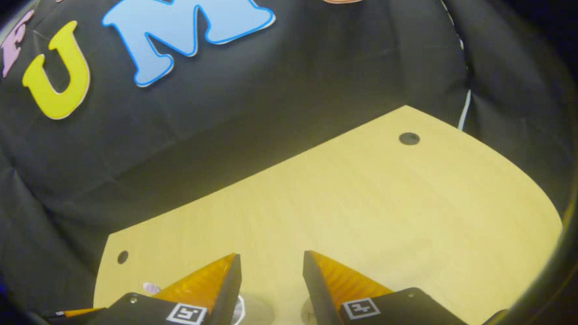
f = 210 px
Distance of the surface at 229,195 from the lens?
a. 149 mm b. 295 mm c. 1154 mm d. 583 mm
d
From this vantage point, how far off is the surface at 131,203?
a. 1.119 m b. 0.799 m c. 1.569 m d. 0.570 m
d
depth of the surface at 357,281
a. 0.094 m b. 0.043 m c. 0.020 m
a
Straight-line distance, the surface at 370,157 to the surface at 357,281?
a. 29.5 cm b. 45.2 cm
b
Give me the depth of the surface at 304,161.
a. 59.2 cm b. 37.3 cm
a
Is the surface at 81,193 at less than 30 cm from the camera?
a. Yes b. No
b
